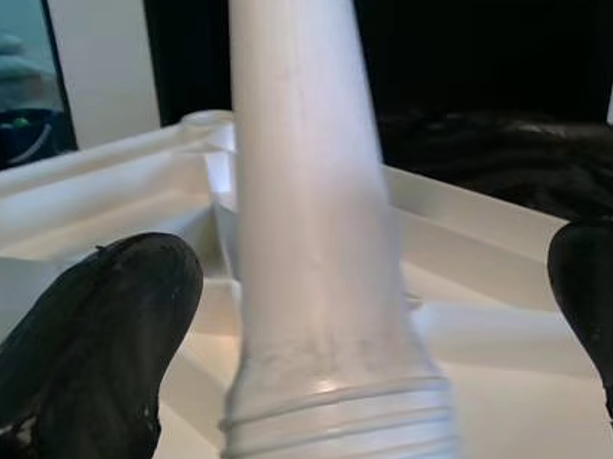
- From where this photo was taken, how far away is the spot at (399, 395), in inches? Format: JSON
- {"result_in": 3.6}
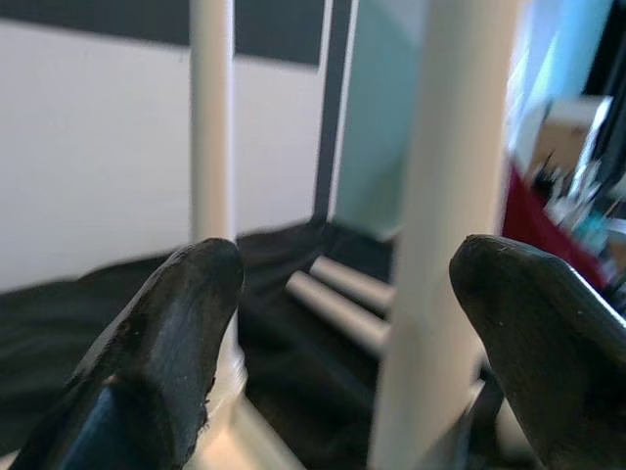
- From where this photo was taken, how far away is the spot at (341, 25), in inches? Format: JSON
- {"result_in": 34.5}
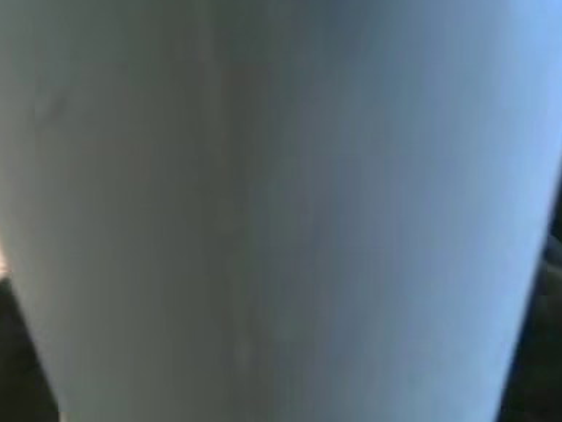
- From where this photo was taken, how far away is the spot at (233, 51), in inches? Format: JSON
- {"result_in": 1.7}
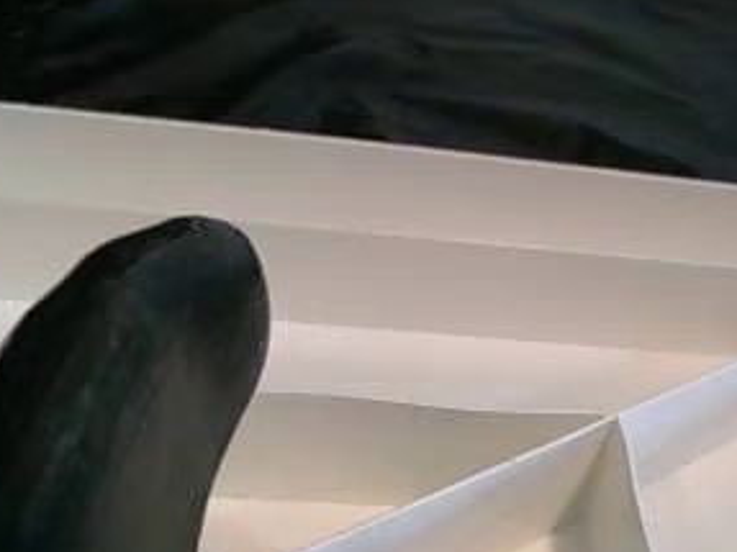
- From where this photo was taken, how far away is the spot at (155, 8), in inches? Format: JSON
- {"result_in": 19.3}
